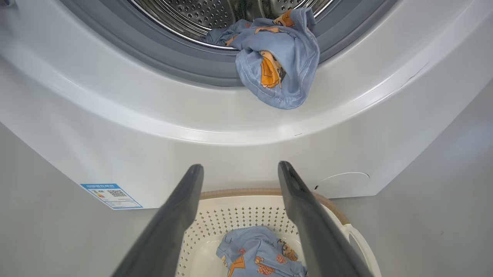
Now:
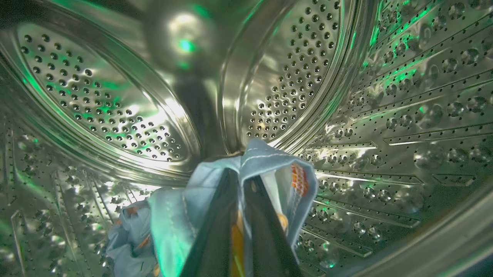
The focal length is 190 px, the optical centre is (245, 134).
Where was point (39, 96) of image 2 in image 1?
out of view
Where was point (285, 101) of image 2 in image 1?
out of view
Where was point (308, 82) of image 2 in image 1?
out of view
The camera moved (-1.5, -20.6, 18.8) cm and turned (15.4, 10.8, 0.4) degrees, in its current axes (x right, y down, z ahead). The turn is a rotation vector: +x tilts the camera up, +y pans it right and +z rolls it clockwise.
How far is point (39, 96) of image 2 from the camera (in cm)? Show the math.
In image 1: out of view, so can't triangulate
Estimated depth ≈ 23.9 cm
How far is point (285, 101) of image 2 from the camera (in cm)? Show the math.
In image 1: out of view, so can't triangulate
Estimated depth ≈ 31.4 cm
